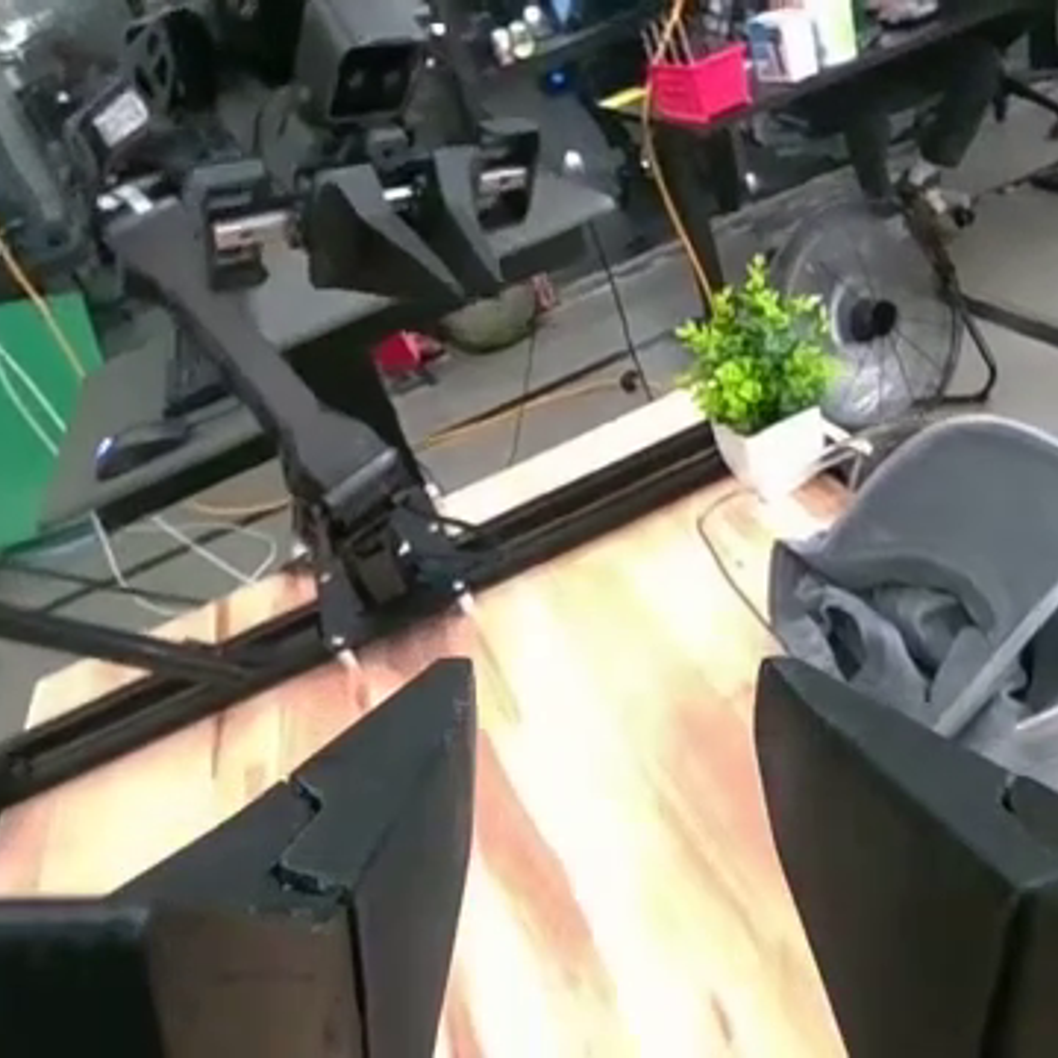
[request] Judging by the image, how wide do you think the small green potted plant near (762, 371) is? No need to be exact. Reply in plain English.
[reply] The span of the small green potted plant near (762, 371) from edge to edge is 10 centimeters.
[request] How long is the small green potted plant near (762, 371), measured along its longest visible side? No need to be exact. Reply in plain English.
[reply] The real-world length of the small green potted plant near (762, 371) comes to approximately 15 centimeters.
